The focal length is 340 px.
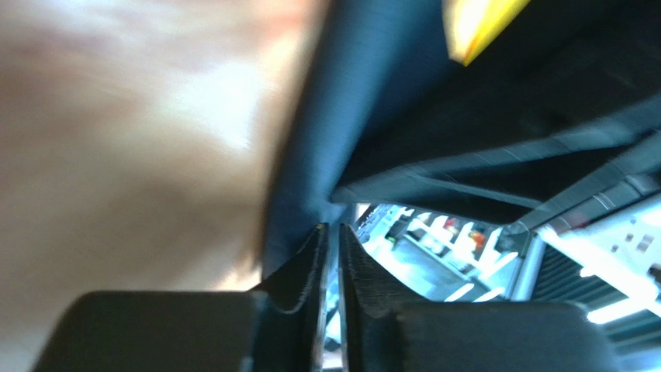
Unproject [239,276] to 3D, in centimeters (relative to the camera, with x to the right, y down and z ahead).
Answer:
(-4.3, 3.9, 15.0)

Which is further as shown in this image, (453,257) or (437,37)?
(453,257)

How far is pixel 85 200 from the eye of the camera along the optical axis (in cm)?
5.7

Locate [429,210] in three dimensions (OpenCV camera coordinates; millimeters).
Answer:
(38, 9, 135)

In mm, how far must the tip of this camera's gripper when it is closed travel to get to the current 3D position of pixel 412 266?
4157

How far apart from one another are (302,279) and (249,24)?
0.06 meters

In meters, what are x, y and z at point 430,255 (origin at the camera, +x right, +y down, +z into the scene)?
(1.177, 0.827, 4.175)

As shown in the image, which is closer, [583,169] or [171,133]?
[171,133]

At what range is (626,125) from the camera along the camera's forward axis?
78 mm

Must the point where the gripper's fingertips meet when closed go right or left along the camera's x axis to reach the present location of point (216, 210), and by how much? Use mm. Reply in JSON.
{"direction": "left", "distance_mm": 33}

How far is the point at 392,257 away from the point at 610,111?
4.21 metres

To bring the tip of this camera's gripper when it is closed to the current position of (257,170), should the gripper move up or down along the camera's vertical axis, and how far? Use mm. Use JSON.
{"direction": "up", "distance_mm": 24}

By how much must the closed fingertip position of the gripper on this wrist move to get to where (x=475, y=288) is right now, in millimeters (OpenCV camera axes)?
(1700, 1189, 3891)

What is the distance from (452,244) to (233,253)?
4.46 metres

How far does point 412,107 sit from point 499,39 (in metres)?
0.03

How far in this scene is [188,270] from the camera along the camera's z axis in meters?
0.10

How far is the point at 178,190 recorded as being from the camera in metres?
0.08

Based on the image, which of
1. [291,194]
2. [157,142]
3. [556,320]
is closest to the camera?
[556,320]

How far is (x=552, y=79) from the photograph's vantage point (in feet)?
0.28

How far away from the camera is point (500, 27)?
0.10 m

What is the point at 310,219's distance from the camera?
5.23 inches

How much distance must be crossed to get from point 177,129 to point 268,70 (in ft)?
0.08

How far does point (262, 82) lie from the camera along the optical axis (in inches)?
3.14

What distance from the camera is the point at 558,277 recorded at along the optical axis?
3.69m

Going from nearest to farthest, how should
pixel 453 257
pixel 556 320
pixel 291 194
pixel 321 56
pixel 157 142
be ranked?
1. pixel 556 320
2. pixel 157 142
3. pixel 321 56
4. pixel 291 194
5. pixel 453 257

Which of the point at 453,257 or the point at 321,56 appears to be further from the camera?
the point at 453,257

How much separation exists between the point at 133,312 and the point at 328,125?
81mm
